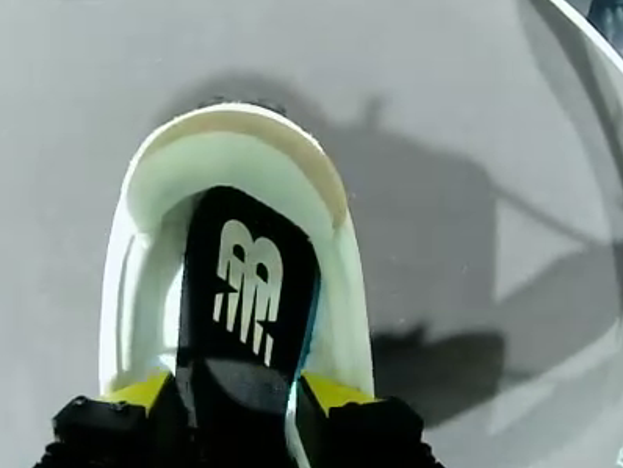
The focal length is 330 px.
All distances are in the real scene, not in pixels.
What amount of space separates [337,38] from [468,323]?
0.657 ft

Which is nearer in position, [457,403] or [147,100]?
[147,100]

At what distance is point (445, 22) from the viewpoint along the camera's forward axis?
194 mm

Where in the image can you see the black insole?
[248,288]

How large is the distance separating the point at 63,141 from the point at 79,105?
2.4 centimetres

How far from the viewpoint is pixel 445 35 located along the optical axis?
19.4 centimetres

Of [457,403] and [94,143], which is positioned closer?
[94,143]

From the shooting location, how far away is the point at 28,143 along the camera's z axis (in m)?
0.144

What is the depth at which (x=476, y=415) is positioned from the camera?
0.213 metres

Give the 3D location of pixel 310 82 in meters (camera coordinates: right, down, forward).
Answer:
(0.002, -0.087, 0.177)

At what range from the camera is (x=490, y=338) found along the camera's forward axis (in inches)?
8.23

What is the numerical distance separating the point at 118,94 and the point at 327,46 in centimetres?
12.7

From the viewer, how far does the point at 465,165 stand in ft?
0.649

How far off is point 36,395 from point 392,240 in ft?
0.846

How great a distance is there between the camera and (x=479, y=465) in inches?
8.72

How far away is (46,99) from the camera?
145 mm

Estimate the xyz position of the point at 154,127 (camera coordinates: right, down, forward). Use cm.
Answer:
(-8.4, -6.0, 16.1)
